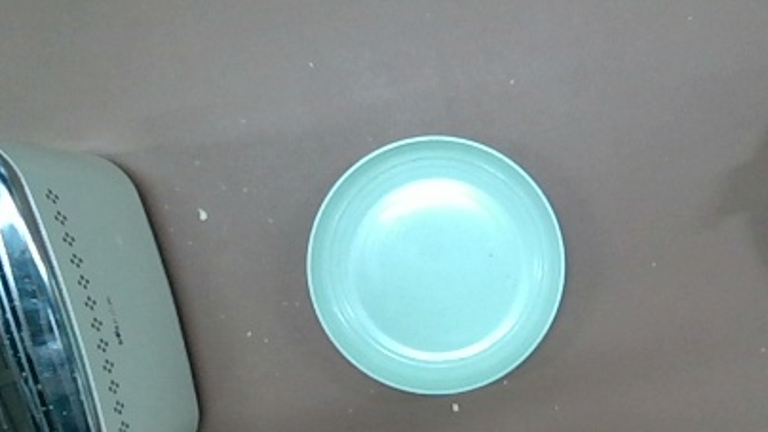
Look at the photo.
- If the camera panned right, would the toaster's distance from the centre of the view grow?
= yes
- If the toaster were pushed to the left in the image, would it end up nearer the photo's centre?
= no
